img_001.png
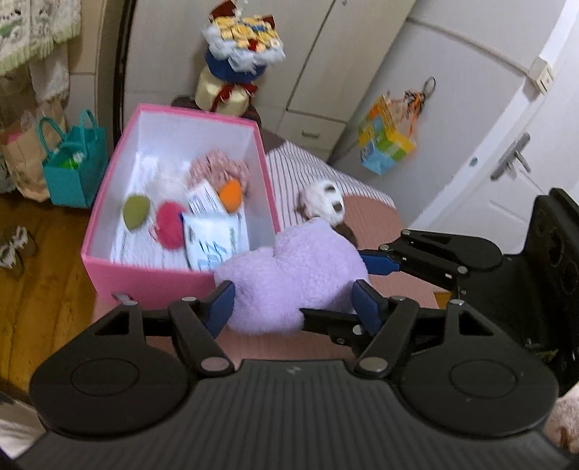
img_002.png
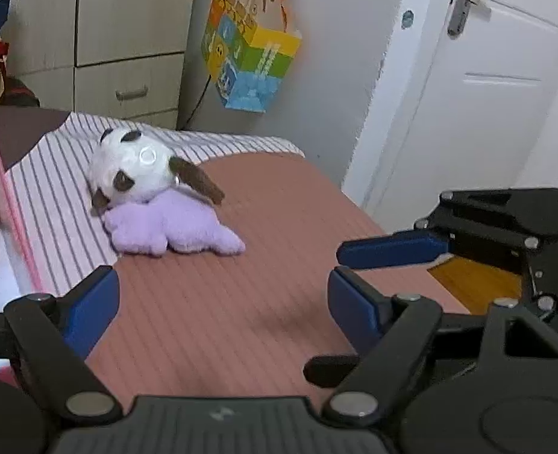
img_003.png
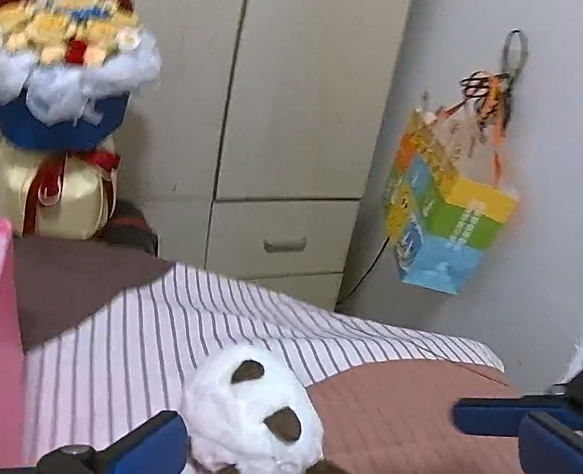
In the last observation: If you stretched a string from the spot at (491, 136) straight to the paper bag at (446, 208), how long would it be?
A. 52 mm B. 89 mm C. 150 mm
C
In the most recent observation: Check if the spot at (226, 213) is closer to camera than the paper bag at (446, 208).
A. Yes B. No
B
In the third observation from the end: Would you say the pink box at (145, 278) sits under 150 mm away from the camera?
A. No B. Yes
A
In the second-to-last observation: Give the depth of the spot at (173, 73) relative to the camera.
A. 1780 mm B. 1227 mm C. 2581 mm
B
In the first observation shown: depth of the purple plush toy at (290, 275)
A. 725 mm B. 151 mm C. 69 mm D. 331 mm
B
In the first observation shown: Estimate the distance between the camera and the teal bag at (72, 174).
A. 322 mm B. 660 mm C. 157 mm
B
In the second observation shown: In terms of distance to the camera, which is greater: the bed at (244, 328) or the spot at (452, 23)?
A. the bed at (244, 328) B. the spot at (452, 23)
B
